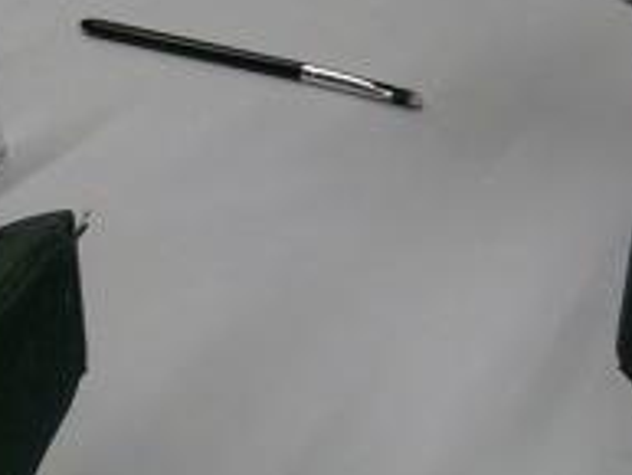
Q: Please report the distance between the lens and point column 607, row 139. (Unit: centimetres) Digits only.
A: 30.6
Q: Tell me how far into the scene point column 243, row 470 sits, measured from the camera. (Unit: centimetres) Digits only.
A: 19.5
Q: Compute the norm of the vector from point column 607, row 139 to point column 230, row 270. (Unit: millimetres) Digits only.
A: 175
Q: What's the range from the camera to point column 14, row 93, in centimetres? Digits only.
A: 27.9
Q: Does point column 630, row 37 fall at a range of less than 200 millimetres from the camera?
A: Nope.
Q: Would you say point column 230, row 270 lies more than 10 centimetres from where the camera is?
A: Yep.
